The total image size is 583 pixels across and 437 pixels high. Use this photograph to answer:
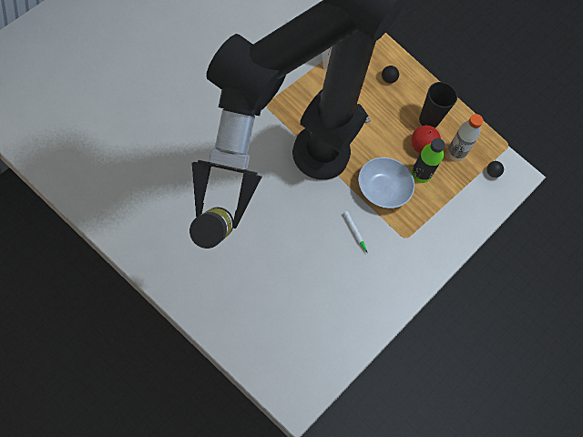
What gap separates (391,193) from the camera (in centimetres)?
231.1

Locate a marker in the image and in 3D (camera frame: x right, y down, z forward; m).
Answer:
[354, 229], at (0.142, 0.025, 2.246)

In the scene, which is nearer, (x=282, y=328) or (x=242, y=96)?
(x=242, y=96)

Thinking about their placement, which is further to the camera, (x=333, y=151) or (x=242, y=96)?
(x=333, y=151)

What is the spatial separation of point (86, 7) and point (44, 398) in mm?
1000

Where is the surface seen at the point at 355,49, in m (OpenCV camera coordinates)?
(0.117, -0.307, 1.824)

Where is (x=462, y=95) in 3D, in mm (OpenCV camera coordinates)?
(550, -398, 3232)

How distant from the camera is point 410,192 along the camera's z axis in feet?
7.529

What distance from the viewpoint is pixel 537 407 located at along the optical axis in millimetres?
2800

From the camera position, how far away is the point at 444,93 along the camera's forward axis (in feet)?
7.746

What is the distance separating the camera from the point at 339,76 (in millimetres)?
1930

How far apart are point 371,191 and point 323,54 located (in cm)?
37.6

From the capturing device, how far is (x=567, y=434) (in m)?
2.778

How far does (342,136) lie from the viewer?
2140mm

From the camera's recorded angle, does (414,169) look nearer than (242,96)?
No

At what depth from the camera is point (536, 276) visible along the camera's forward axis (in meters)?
2.983

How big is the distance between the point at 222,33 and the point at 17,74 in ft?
1.626

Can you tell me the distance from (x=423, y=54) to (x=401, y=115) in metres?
0.926
